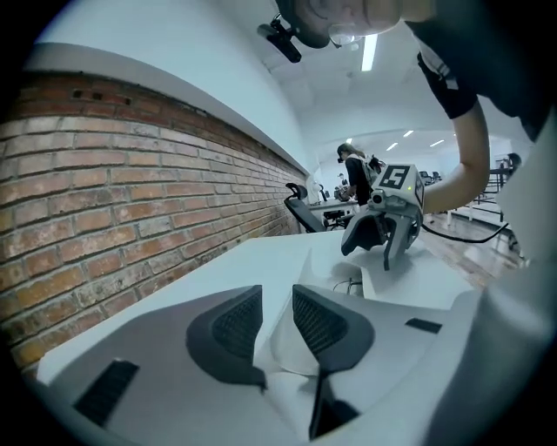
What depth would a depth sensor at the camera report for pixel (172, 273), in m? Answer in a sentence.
Its depth is about 0.374m.
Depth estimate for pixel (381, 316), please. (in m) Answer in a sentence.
The depth is 0.045m.
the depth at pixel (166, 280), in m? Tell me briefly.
About 0.345m.
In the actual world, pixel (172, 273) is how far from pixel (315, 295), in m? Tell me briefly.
Best guess: 0.513m.
